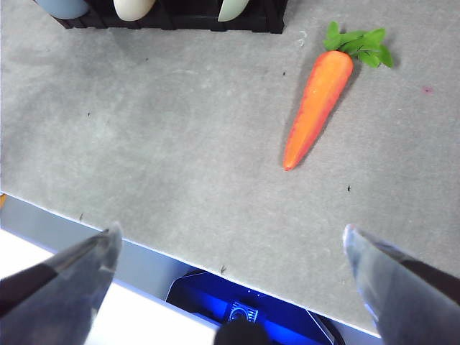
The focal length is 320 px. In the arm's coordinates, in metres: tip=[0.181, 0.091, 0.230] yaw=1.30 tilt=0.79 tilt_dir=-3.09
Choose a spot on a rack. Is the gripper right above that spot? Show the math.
Rack: at (173, 18)
Spot straight below the gripper: (299, 272)
Error right in the image: about -0.153 m
Error up in the image: about 0.348 m
Image right, in the arm's axes = (cos(yaw), sin(yaw)) = (cos(1.30), sin(1.30)) = (0.267, 0.964)
Image up, in the arm's axes = (-sin(yaw), cos(yaw)) = (-0.964, 0.267)
Move = error right * image right + error up * image up = -0.153 * (0.267, 0.964) + 0.348 * (-0.964, 0.267) = (-0.376, -0.055) m
New position = tip + move = (0.181, 0.091) + (-0.376, -0.055) = (-0.195, 0.036) m
Distance to move = sqrt((-0.376)^2 + (-0.055)^2) = 0.380 m
Lined up (within 0.02 m)? 0.380 >= 0.02, so no
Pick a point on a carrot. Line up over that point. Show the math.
Carrot: at (318, 108)
Spot straight below the gripper: (299, 272)
Error right in the image: about 0.036 m
Error up in the image: about 0.167 m
Image right, in the arm's axes = (cos(yaw), sin(yaw)) = (cos(1.30), sin(1.30)) = (0.267, 0.964)
Image up, in the arm's axes = (-sin(yaw), cos(yaw)) = (-0.964, 0.267)
Move = error right * image right + error up * image up = 0.036 * (0.267, 0.964) + 0.167 * (-0.964, 0.267) = (-0.151, 0.079) m
New position = tip + move = (0.181, 0.091) + (-0.151, 0.079) = (0.030, 0.170) m
Distance to move = sqrt((-0.151)^2 + 0.079^2) = 0.170 m
Already lined up (within 0.02 m)? 0.170 >= 0.02, so no
